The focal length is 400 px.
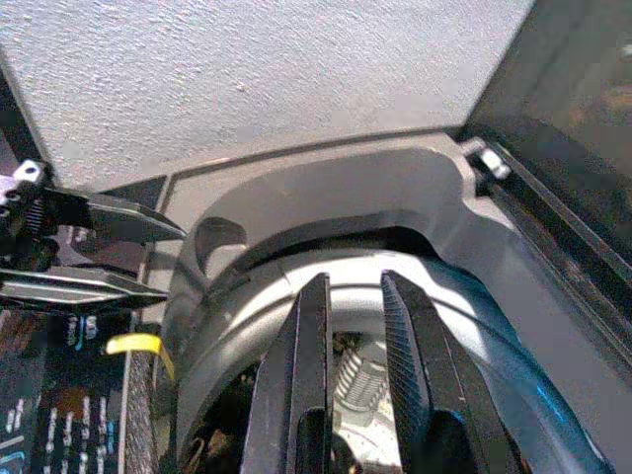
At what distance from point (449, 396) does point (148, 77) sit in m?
0.416

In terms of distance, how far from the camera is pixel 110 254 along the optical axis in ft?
0.860

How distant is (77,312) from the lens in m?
0.200

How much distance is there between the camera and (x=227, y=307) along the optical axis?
37.2 cm

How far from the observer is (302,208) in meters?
0.365

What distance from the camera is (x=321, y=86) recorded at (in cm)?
46.4

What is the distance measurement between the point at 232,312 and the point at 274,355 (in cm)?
30.6

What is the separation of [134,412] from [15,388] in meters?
0.062

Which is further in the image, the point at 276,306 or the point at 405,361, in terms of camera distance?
the point at 276,306

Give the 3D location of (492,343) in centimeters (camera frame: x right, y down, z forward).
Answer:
(16.3, 10.3, 37.0)

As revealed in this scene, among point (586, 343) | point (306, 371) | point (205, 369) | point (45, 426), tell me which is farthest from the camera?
point (205, 369)

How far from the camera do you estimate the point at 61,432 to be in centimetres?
18.9

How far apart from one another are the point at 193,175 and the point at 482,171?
0.847 feet

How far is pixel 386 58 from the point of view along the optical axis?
469 millimetres

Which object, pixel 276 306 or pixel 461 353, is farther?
pixel 276 306

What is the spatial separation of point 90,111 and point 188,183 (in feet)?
0.517

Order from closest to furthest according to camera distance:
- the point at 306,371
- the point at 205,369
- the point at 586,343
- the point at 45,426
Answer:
1. the point at 306,371
2. the point at 45,426
3. the point at 586,343
4. the point at 205,369

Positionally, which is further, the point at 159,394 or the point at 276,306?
the point at 276,306

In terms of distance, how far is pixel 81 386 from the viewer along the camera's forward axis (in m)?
0.203

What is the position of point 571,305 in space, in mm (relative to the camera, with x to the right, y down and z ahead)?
(180, 52, 281)

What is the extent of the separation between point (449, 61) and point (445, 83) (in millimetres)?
27

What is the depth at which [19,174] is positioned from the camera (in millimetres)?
209

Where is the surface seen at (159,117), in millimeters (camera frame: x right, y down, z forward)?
(-167, -123, 425)
